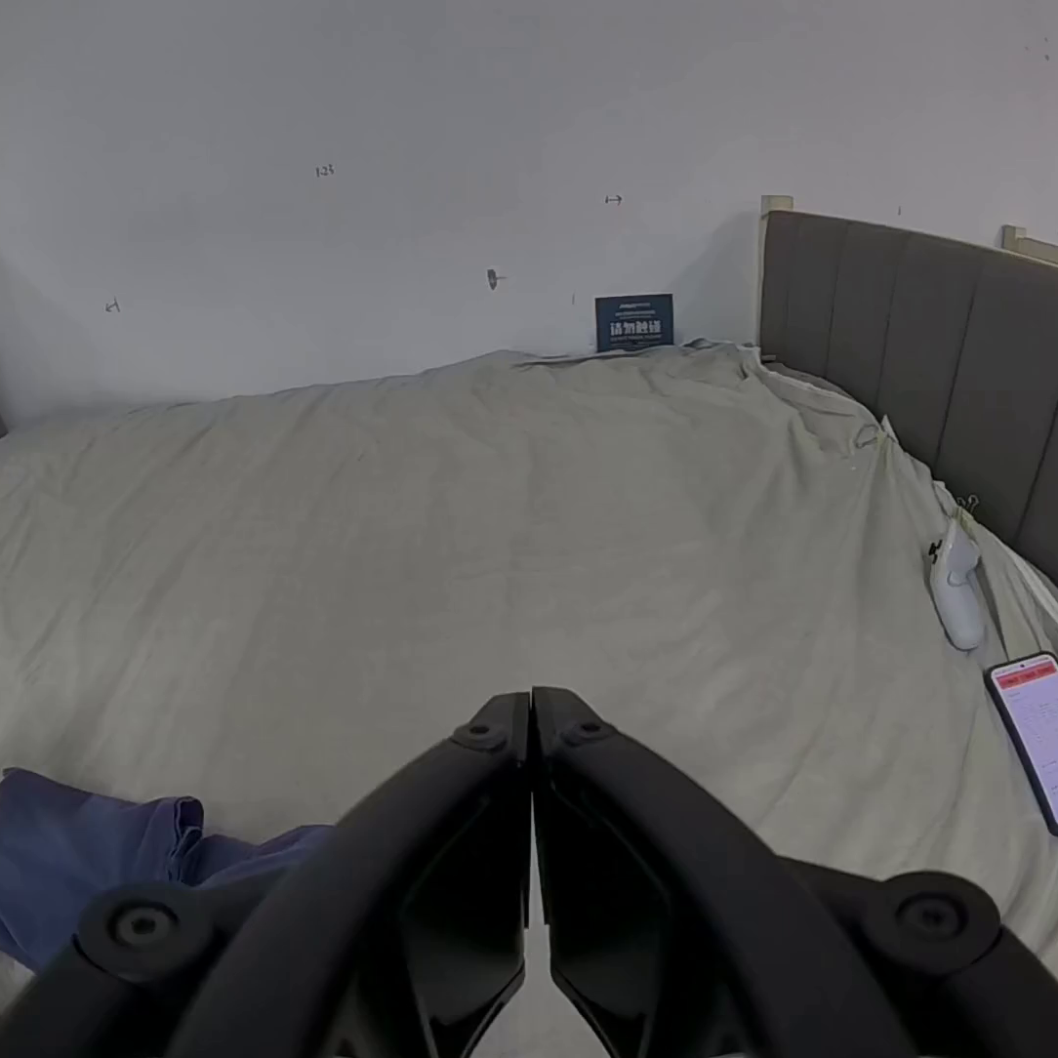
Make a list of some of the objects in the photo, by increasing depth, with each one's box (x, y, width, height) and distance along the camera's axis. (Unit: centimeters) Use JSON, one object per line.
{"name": "white handheld controller", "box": [928, 515, 58, 137], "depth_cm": 40.2}
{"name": "dark blue sign", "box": [596, 294, 79, 58], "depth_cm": 121.5}

